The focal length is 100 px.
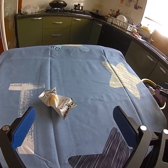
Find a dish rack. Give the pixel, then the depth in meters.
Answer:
(122, 22), 1.183 meters

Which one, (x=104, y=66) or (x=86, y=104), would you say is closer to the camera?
(x=86, y=104)

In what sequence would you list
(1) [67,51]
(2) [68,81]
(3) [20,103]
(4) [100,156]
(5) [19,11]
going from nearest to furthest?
1. (4) [100,156]
2. (3) [20,103]
3. (2) [68,81]
4. (1) [67,51]
5. (5) [19,11]

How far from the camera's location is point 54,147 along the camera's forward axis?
16.3 centimetres

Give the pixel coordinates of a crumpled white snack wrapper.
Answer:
(57, 101)

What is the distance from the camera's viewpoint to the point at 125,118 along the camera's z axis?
0.086 metres

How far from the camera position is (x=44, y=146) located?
0.158 m

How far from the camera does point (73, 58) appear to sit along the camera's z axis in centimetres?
39.9

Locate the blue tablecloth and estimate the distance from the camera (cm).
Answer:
[74,78], 31.9 cm

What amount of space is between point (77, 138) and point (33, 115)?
0.132 meters

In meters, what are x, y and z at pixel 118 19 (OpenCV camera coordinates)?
(0.594, -1.029, 1.227)

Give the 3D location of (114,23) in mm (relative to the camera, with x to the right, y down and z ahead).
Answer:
(542, -1001, 1334)

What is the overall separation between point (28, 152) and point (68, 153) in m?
0.084

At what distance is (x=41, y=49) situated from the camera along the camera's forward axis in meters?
0.372

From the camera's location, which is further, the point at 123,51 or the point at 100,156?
the point at 123,51

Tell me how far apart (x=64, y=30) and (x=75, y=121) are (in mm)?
1539

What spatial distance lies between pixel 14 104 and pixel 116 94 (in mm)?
315

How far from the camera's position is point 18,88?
0.770 ft

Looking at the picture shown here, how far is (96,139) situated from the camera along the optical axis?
19.7 cm

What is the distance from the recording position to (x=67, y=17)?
4.015 ft
